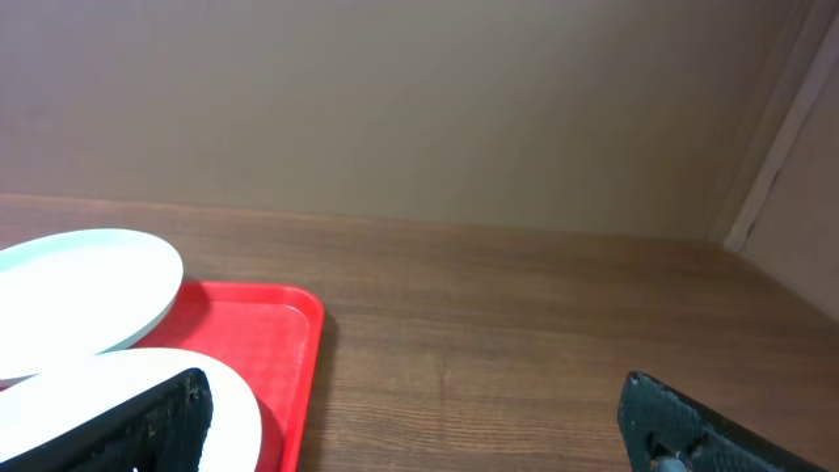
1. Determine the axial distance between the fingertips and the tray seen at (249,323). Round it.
0.25 metres
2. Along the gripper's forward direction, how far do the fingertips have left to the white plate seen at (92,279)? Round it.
0.27 metres
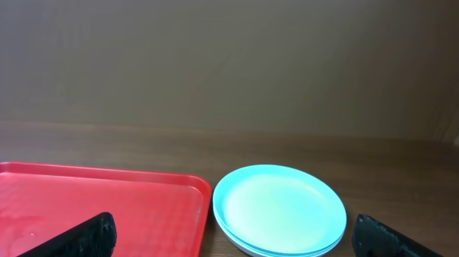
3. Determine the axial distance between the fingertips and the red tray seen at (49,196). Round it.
0.23 metres
